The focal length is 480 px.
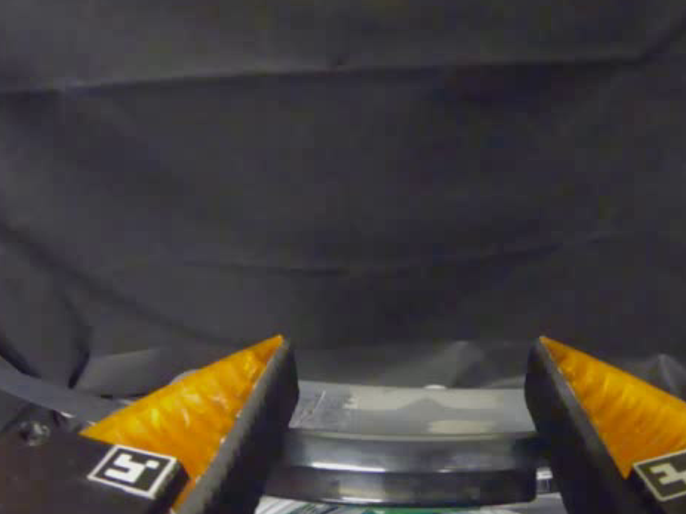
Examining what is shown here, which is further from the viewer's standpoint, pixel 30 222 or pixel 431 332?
pixel 431 332

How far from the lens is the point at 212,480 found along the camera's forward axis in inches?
3.43

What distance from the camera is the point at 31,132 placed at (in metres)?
0.448

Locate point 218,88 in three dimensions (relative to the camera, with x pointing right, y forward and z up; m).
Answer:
(-0.119, 0.400, 0.169)

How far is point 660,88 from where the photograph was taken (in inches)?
14.90

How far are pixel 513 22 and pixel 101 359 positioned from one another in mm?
993

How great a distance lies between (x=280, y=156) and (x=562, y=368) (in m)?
0.387

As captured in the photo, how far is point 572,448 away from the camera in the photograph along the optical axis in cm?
10.0

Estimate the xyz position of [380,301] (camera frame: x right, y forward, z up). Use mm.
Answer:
(50, 670, -72)

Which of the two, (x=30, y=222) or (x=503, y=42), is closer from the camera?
(x=503, y=42)

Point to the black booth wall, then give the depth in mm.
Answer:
(381, 101), 407 mm

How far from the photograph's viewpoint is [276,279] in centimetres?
63.2

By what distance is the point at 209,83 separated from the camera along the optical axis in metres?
0.397

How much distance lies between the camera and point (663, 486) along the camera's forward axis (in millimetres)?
64

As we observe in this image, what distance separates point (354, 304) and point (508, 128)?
36.3cm

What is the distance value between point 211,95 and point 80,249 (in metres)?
0.367

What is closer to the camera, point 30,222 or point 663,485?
point 663,485

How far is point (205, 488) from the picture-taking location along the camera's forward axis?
0.084 metres
